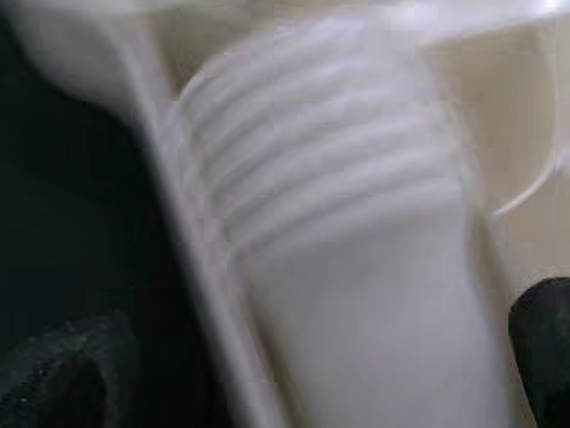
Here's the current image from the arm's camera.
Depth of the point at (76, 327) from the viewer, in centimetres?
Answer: 8.8 cm
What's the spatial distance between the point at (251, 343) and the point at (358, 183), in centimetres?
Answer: 3.1 cm
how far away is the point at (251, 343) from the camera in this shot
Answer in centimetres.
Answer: 9.5 cm
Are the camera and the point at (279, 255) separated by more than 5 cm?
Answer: yes
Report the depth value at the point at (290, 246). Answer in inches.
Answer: 3.7 in
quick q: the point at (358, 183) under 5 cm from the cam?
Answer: no
